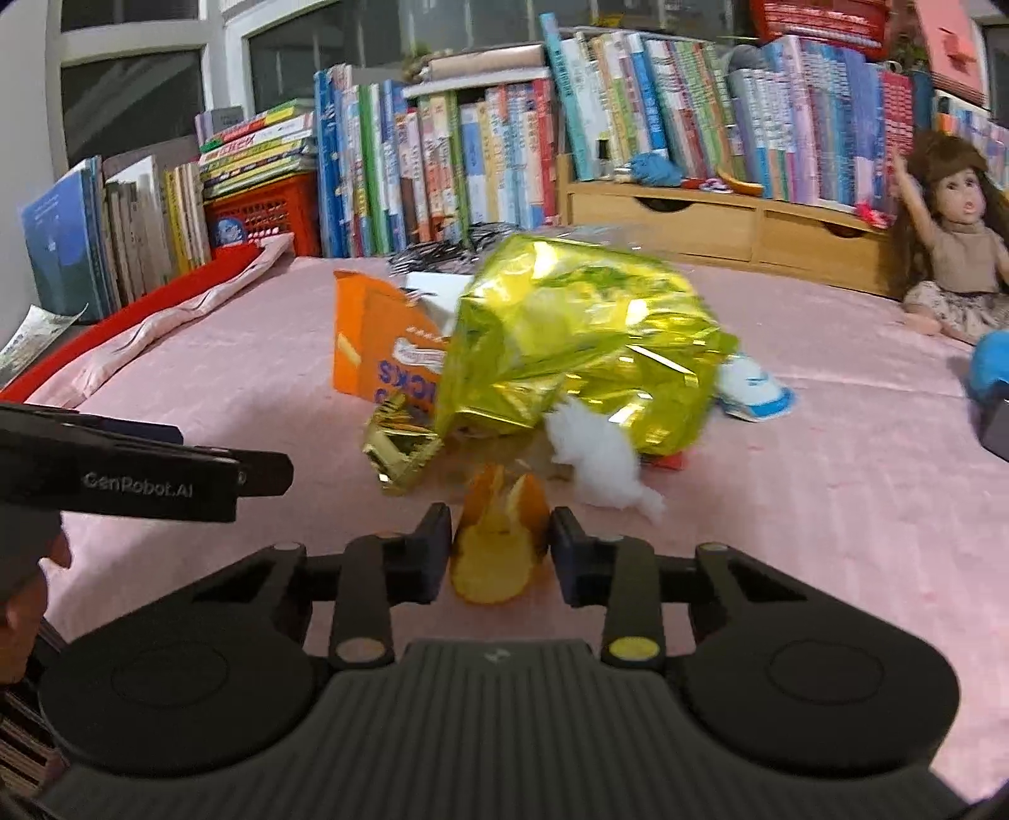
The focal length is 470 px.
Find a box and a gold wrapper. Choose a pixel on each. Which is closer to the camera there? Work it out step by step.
Box: pixel (394, 331), depth ~ 26.2 cm
Gold wrapper: pixel (611, 328), depth ~ 22.4 cm
Depths: 22.4 < 26.2
Closer to the camera: gold wrapper
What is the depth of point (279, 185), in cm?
59.7
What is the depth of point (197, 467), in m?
0.123
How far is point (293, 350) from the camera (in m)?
0.376
